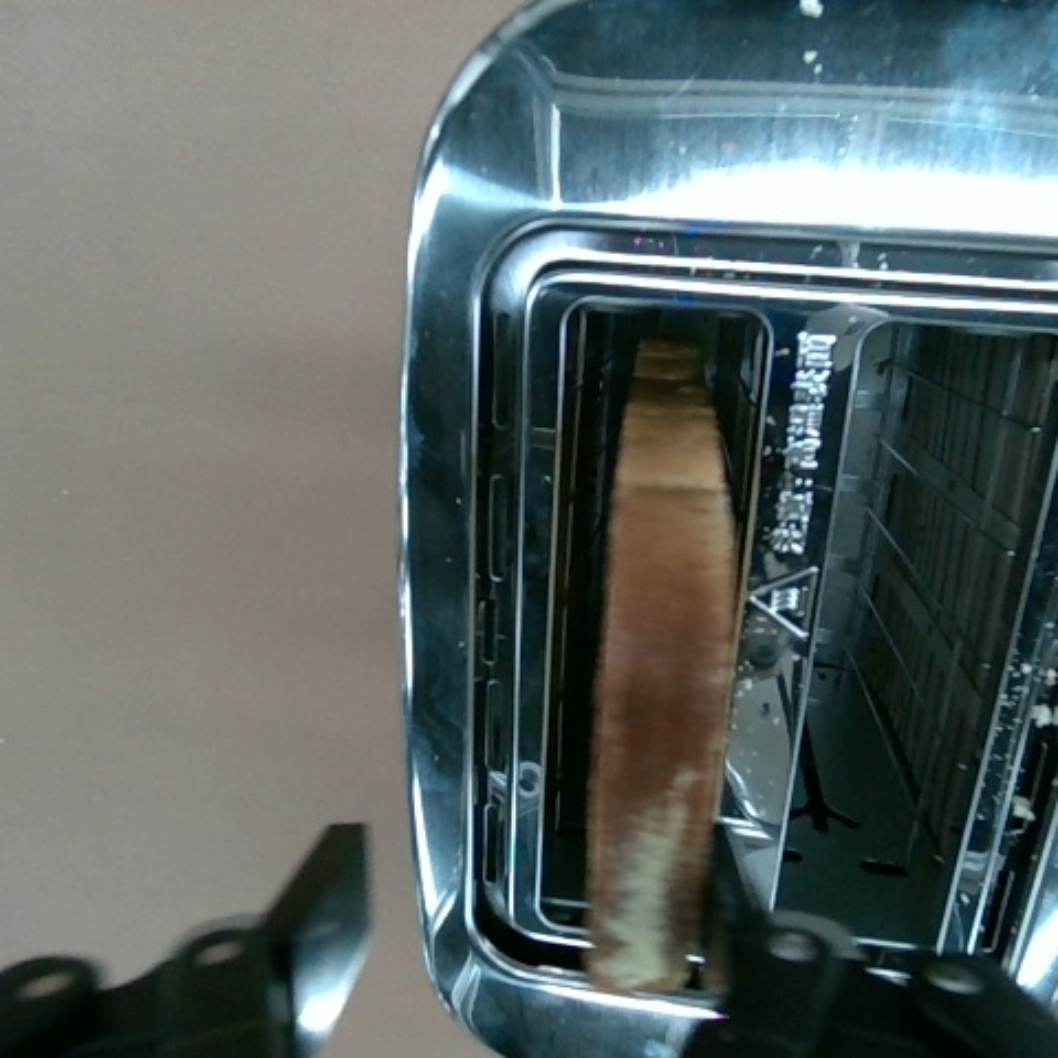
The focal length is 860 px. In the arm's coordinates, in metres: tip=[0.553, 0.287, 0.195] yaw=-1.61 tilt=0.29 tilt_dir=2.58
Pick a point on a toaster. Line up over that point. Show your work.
Toaster: pixel (446, 549)
Where the gripper would land: (548, 795)
Error right in the picture ~ -0.019 m
Error up in the picture ~ 0.055 m
Picture right, in the arm's axes = (cos(yaw), sin(yaw)) = (cos(-1.61), sin(-1.61)) = (-0.039, -0.999)
Picture up, in the arm's axes = (-sin(yaw), cos(yaw)) = (0.999, -0.039)
Move = error right * picture right + error up * picture up = -0.019 * (-0.039, -0.999) + 0.055 * (0.999, -0.039) = (0.056, 0.017) m
Goal = tip + move = (0.553, 0.287) + (0.056, 0.017) = (0.609, 0.304) m
Distance to move = sqrt(0.056**2 + 0.017**2) = 0.059 m
Lined up already (within 0.02 m)? 0.059 >= 0.02, so no
